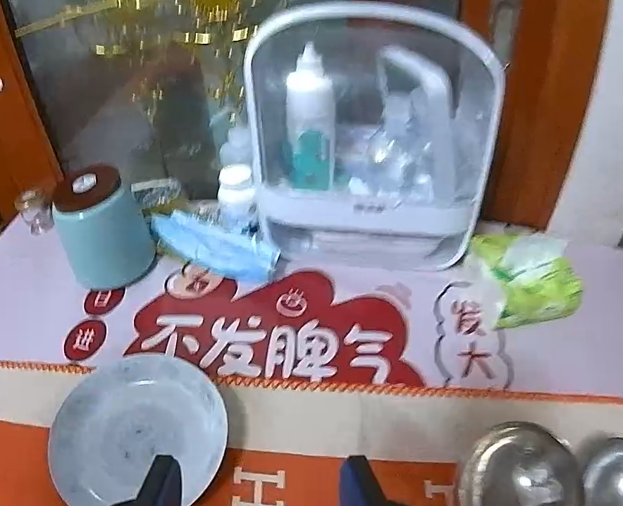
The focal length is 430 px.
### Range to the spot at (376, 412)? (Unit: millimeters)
About 387 mm

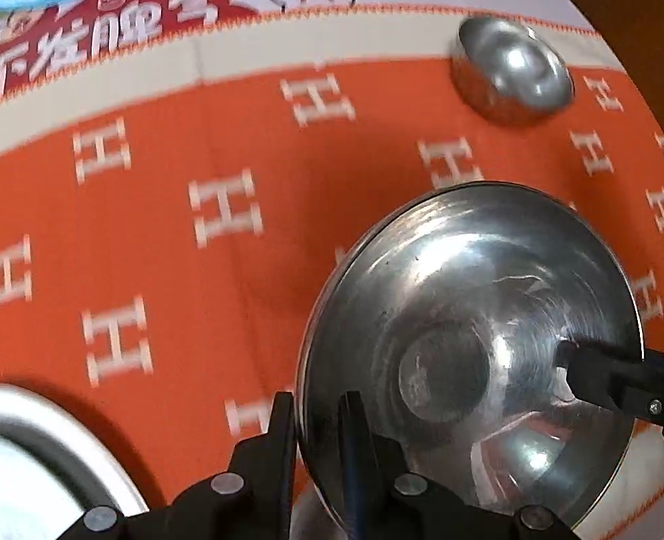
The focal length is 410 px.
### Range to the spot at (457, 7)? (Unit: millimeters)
About 380 mm

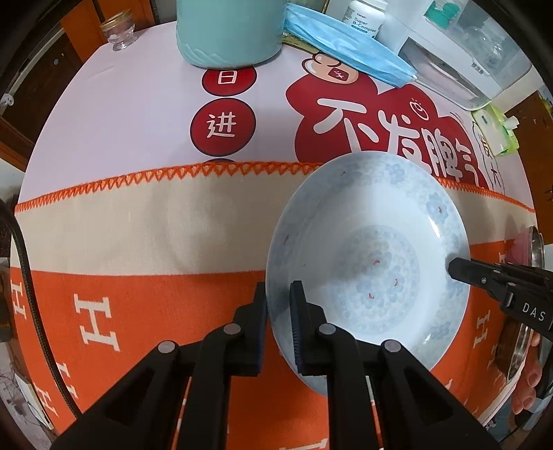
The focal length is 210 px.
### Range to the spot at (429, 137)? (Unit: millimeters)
About 189 mm

